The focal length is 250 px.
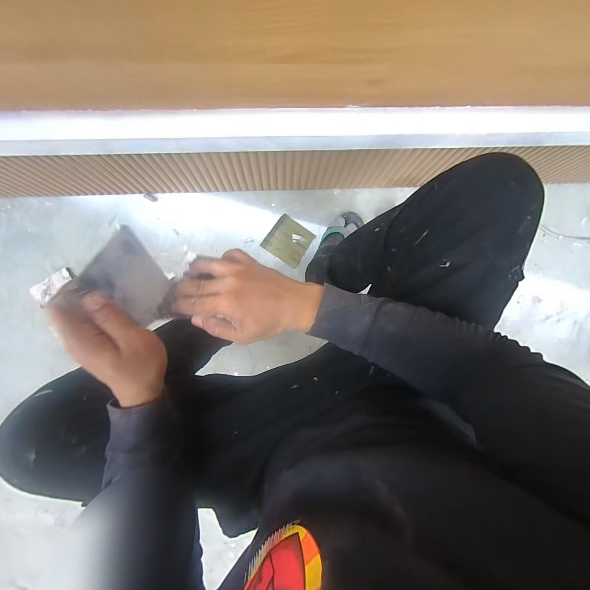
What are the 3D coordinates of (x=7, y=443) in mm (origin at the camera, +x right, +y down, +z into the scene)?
(-317, 163, 276)

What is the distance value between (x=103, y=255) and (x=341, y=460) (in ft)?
1.03

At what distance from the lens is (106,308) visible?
243mm

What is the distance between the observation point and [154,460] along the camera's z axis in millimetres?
276

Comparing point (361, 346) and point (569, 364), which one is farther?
point (569, 364)

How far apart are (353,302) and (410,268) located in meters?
0.12

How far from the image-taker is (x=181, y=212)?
674 millimetres

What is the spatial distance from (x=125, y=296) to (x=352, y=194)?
62.1 cm

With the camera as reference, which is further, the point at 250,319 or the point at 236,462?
the point at 236,462

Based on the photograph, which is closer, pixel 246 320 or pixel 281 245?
pixel 246 320

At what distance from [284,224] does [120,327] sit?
53.1 centimetres

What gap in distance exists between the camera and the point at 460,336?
26.9 cm

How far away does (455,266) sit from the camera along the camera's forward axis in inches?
12.47

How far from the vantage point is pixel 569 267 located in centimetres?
75.6

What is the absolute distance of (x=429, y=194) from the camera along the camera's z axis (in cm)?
34.8

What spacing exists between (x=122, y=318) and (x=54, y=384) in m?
0.18

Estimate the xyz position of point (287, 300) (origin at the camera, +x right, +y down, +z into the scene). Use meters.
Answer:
(-0.008, 0.007, 0.284)

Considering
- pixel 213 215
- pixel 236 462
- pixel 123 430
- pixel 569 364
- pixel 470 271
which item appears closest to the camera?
pixel 123 430

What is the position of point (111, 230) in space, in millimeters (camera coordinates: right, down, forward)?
(-485, -171, 662)

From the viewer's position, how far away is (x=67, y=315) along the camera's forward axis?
22.3 centimetres

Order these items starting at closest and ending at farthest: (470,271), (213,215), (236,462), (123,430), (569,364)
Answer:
1. (123,430)
2. (470,271)
3. (236,462)
4. (213,215)
5. (569,364)

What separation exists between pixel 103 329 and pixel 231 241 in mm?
491

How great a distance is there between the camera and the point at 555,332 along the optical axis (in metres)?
0.77
